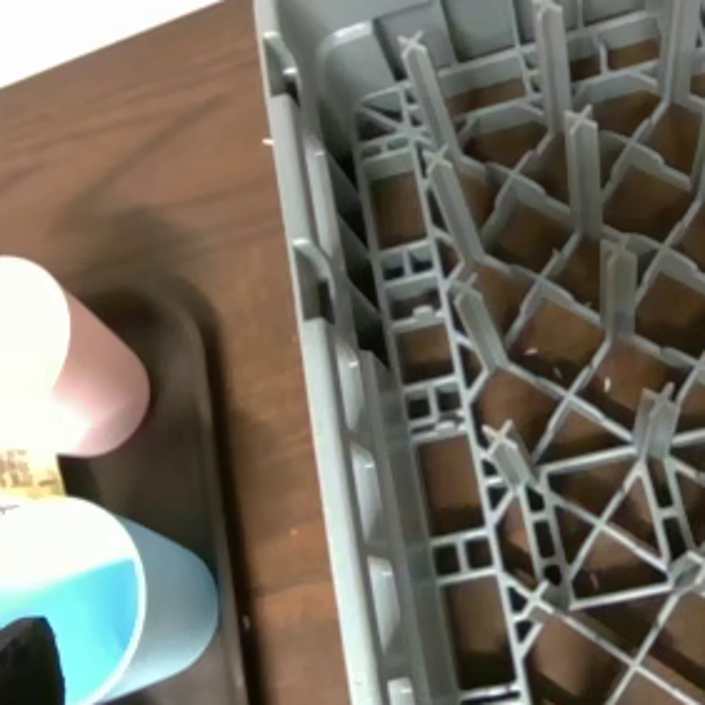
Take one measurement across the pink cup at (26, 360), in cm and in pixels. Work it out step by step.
Actual span: about 7.3 cm
Edge pixels: (13, 445), (41, 267)
Apparent span = sqrt((41 - 13)^2 + (445 - 267)^2) = 180 px
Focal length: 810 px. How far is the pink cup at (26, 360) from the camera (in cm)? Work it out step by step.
Distance = focal length * actual span / apparent span = 810 * 7.3 / 180 = 32.9 cm
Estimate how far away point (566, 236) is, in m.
0.365
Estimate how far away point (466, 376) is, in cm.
35.2
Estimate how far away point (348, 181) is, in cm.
37.1
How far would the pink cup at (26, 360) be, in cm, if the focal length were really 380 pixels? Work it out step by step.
Distance = focal length * actual span / apparent span = 380 * 7.3 / 180 = 15.4 cm
